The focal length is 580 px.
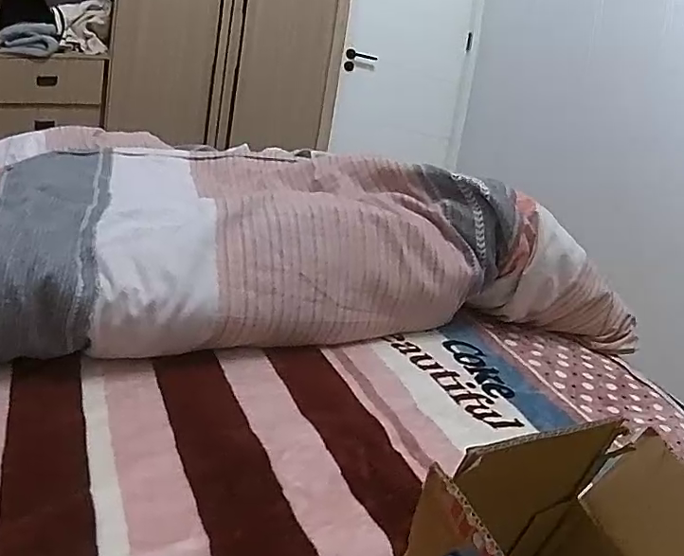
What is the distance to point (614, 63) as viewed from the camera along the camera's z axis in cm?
218.7

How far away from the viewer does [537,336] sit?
36.94 inches

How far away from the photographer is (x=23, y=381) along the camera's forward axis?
51.9 cm

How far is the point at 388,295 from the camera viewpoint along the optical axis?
761 mm

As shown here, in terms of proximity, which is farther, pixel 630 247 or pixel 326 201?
pixel 630 247

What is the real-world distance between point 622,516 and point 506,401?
0.390 m

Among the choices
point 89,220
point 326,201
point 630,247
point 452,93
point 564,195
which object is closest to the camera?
point 89,220

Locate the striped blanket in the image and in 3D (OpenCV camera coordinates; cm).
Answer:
(94, 548), at (-16.5, 18.5, 33.9)

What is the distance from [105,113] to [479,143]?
6.305ft

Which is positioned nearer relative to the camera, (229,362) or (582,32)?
(229,362)

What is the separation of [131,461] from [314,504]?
15.6cm

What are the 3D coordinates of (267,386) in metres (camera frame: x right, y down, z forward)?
(-0.078, 0.115, 0.604)

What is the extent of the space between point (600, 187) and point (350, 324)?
1984mm

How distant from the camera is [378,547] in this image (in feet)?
1.323

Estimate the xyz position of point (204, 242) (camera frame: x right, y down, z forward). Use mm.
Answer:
(-152, -41, 638)

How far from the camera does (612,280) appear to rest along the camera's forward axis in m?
2.237

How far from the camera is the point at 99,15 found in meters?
1.838

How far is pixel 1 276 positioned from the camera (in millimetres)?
493
